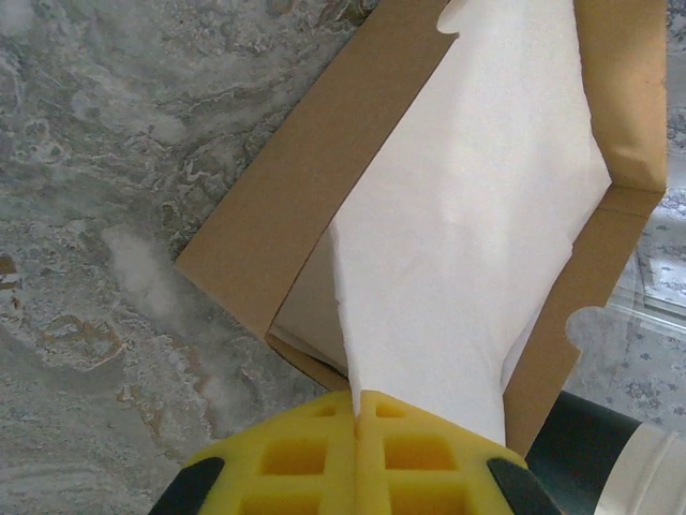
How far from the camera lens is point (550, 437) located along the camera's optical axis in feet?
0.91

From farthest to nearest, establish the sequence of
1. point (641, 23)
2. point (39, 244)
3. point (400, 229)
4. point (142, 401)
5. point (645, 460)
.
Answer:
point (645, 460), point (641, 23), point (400, 229), point (142, 401), point (39, 244)

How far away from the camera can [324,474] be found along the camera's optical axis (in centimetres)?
5.9

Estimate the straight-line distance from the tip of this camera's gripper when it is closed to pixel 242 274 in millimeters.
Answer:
44

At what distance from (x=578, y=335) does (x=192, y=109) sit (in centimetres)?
44.2

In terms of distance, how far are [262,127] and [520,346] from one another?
0.693 feet

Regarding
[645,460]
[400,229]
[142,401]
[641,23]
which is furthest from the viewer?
[645,460]

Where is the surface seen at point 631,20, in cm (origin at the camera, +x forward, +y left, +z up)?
(19.6, -13.4, 11.2)

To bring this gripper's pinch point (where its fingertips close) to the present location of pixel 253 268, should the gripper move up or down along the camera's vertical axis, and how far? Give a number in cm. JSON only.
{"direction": "up", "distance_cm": 3.2}

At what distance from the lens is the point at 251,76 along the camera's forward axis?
0.13 metres

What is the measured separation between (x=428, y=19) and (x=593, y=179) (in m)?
0.20

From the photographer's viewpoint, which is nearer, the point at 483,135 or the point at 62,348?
the point at 62,348

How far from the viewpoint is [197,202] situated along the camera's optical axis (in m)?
0.13

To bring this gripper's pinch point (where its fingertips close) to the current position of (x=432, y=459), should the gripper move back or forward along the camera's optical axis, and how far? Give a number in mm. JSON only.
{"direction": "back", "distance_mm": 22}

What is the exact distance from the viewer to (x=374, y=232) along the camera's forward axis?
6.50 inches

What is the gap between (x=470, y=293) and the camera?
0.22 metres

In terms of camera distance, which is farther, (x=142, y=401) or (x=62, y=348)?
(x=142, y=401)

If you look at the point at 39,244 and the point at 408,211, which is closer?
the point at 39,244

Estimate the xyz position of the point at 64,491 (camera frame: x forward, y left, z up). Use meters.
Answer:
(0.132, 0.090, -0.074)

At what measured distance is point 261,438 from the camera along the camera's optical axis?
6.9cm

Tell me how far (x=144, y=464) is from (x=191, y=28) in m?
0.14

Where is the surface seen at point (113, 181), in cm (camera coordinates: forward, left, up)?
(11.6, 6.6, 2.1)

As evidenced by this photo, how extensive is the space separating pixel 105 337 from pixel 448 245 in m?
0.14

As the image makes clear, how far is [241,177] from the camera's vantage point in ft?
0.45

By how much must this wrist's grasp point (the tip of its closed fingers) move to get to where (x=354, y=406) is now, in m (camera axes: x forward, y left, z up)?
(-0.012, 0.000, 0.007)

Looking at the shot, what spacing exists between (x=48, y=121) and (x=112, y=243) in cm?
3.5

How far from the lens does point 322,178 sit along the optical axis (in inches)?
4.25
